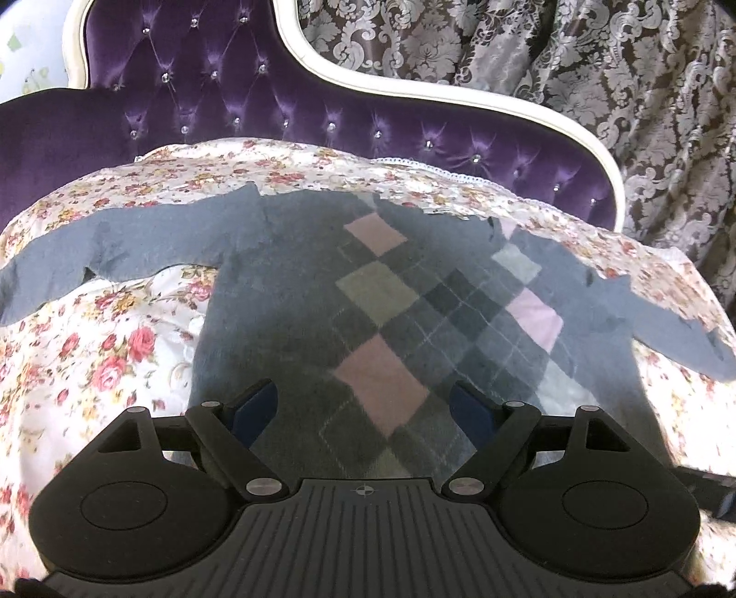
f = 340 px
more distant: the grey sweater at column 285, row 295 or the brown damask curtain at column 598, row 69 = the brown damask curtain
nearest pick (the purple tufted headboard at column 221, row 92, the floral bedspread at column 115, row 359) = the floral bedspread
greater camera distance (the surface at column 613, row 375, the surface at column 364, row 173) = the surface at column 364, row 173
3D dist the floral bedspread at column 115, row 359 to the purple tufted headboard at column 221, row 92 = 575 mm
the surface at column 433, row 312 minus the surface at column 117, row 361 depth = 91 mm
nearer the camera, the surface at column 434, row 323 or the surface at column 157, row 391 = the surface at column 157, row 391
depth at the surface at column 416, row 353 = 221 mm
